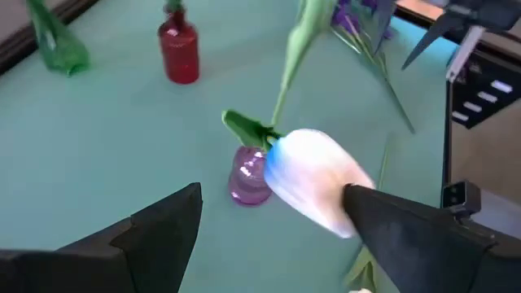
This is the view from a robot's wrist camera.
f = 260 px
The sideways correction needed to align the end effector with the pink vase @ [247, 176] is 28 millimeters left.
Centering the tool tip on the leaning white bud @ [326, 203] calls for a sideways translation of 19 millimeters right.
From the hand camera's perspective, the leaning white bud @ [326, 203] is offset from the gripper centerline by 8 millimeters down.
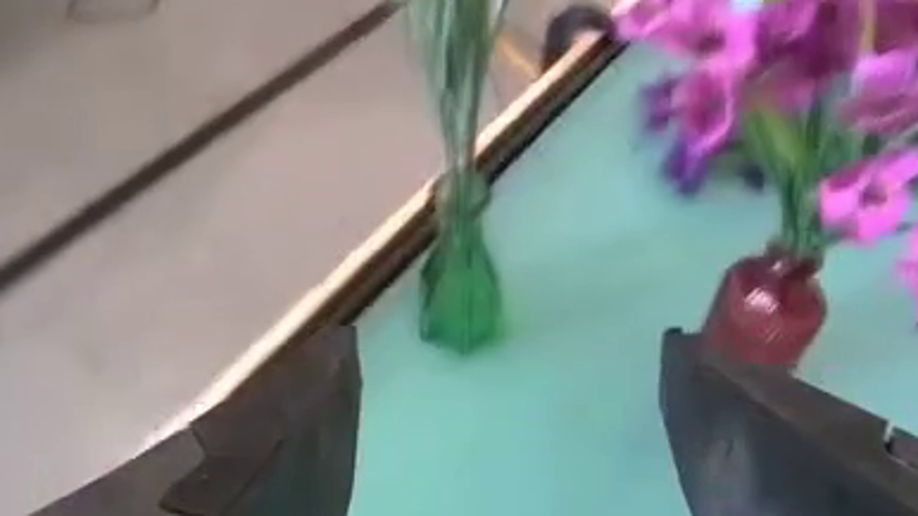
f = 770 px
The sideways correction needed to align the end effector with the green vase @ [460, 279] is 3 millimeters left.
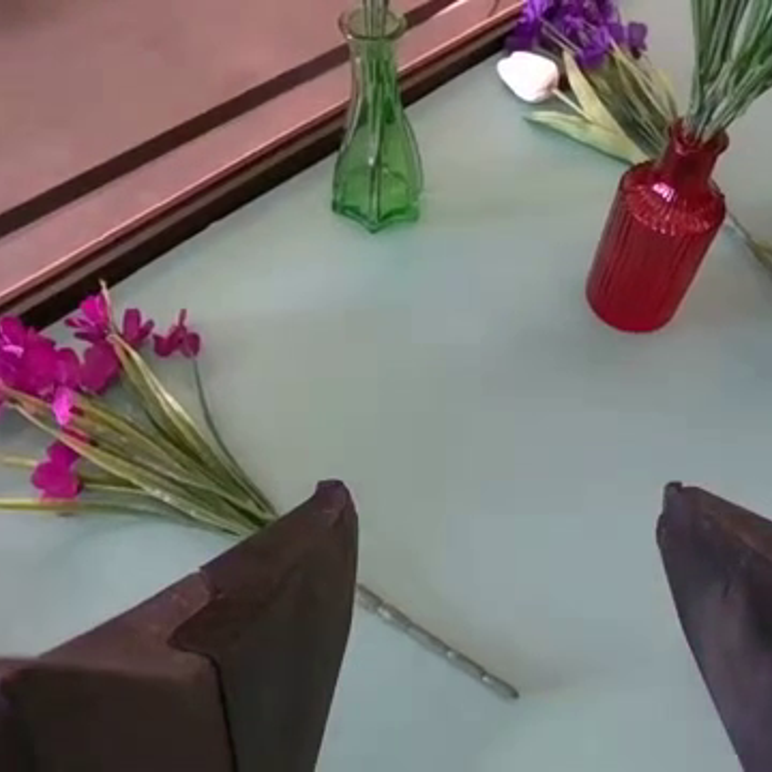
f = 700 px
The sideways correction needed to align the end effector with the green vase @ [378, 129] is 56 millimeters left.
